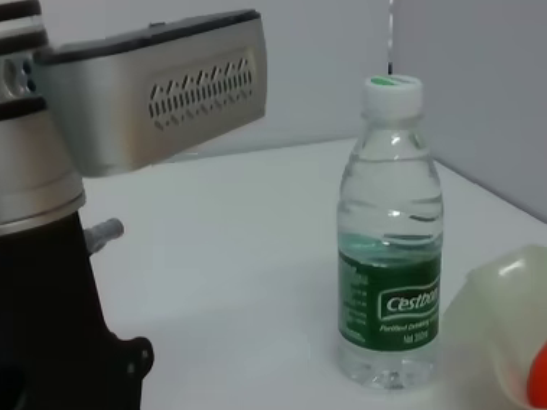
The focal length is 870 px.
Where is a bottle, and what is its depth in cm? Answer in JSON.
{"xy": [391, 207], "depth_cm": 46.7}
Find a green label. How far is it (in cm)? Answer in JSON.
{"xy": [387, 305], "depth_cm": 48.1}
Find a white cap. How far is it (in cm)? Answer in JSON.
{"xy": [394, 98], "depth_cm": 45.1}
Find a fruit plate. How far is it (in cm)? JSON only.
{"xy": [515, 301], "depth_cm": 53.7}
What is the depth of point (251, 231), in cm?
72.6
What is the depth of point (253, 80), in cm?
36.0
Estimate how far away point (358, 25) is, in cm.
92.2
